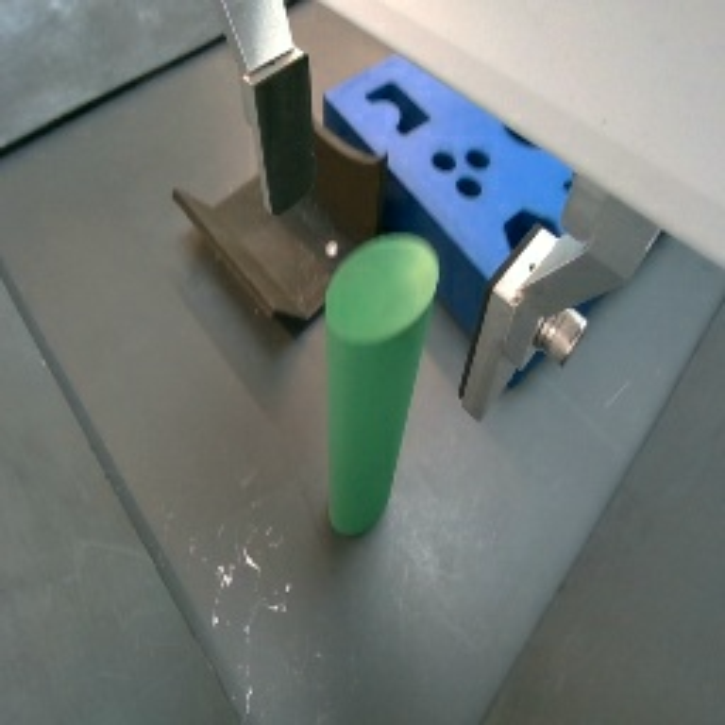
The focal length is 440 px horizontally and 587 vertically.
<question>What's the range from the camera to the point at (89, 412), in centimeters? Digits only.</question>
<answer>29.1</answer>
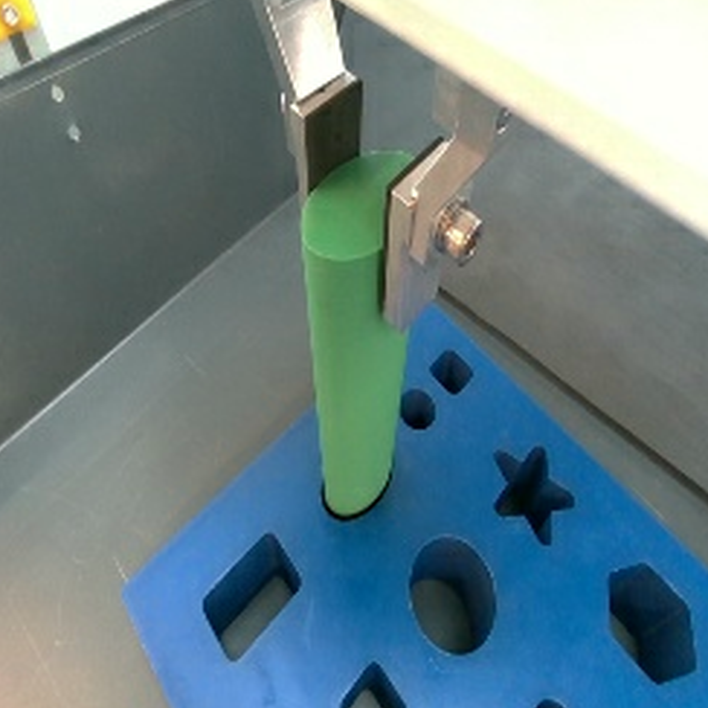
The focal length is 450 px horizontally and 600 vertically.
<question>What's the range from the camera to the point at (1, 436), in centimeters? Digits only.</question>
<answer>30.5</answer>
